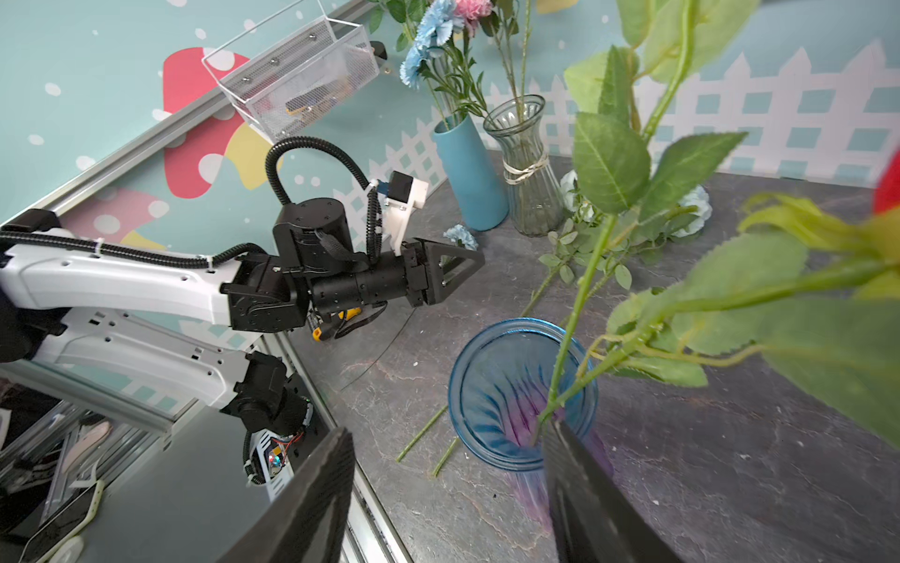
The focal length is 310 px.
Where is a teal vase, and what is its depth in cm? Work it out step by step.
Pixel: (479, 192)
Edges: (449, 181), (492, 165)
Apparent size = √((492 - 449)² + (181 - 165)²) = 46 px
Real size ≈ 8.8 cm
Distance from the camera = focal length · real size / apparent size = 310 · 8.8 / 46 = 59.3 cm
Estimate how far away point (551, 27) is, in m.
0.618
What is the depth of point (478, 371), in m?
0.250
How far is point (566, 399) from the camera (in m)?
0.210
